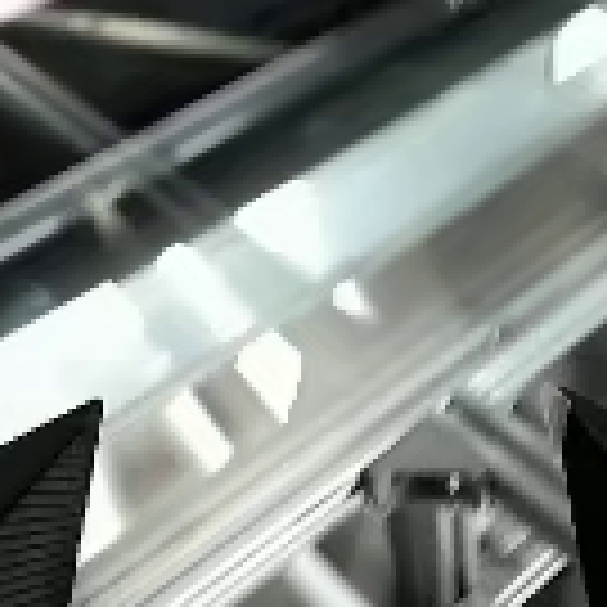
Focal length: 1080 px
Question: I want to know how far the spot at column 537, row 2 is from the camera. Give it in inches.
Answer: 12.8 inches

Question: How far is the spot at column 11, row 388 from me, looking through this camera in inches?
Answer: 10.9 inches

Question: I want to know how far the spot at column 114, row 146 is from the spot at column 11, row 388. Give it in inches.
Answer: 2.7 inches

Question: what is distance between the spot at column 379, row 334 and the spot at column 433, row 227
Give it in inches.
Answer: 1.6 inches

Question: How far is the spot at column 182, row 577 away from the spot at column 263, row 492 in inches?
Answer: 1.5 inches

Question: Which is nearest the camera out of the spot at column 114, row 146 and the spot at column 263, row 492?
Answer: the spot at column 114, row 146

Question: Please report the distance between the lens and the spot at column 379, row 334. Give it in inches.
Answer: 14.1 inches

